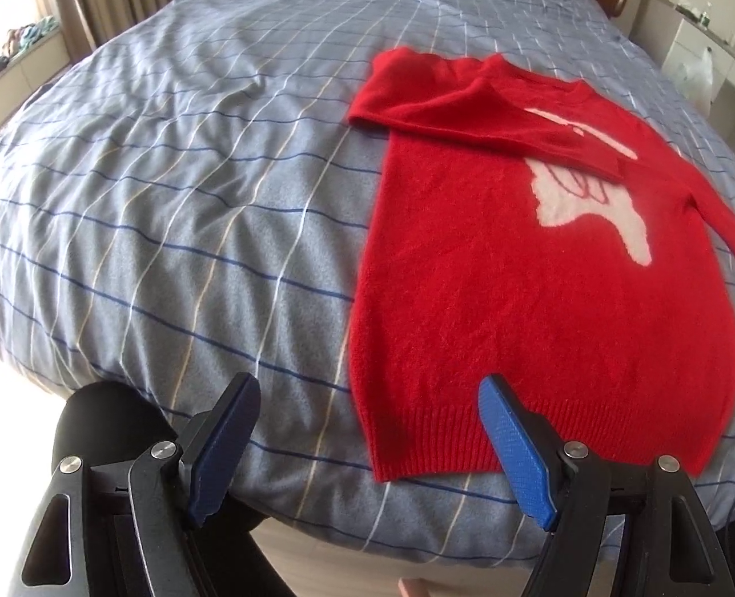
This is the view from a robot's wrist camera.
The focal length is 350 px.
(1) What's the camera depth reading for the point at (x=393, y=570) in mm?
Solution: ~536 mm
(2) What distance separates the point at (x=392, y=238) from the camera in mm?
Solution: ~211 mm
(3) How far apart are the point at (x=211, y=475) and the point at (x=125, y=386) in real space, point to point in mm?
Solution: ~166 mm
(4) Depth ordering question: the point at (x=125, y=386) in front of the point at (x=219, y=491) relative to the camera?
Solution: no
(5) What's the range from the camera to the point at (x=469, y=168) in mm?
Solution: ~242 mm
